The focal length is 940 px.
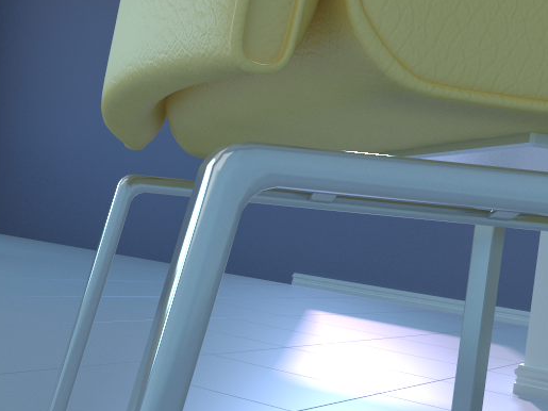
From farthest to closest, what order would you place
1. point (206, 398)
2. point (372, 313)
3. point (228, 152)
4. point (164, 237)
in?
point (164, 237) → point (372, 313) → point (206, 398) → point (228, 152)

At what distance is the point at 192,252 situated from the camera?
0.21 metres

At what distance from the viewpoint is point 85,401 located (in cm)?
138

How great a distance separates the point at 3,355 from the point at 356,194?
5.08 feet

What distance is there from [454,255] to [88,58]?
2.57 meters

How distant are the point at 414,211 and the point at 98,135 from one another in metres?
5.17

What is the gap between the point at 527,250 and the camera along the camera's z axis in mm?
4355

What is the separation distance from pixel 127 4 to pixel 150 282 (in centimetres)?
346

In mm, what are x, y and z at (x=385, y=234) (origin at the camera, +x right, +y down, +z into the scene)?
(542, 143, 4682)

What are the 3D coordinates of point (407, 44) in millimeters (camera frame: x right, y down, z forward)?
(30, -37, 218)

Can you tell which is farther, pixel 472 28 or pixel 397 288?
pixel 397 288

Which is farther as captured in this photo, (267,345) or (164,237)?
(164,237)

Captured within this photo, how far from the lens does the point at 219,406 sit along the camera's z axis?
150 centimetres

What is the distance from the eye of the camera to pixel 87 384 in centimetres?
150

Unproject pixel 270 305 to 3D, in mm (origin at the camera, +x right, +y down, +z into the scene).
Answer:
(-13, 367, 3499)

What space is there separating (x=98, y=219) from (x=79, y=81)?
88cm

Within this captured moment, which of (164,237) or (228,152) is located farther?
(164,237)

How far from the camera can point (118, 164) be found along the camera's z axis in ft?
18.1

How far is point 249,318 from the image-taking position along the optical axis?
2896 millimetres

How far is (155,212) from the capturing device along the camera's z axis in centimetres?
536

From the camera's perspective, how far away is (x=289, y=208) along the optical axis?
4944mm

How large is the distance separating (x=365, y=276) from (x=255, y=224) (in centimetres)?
68

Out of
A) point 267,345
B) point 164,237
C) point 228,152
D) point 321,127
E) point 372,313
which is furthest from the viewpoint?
point 164,237
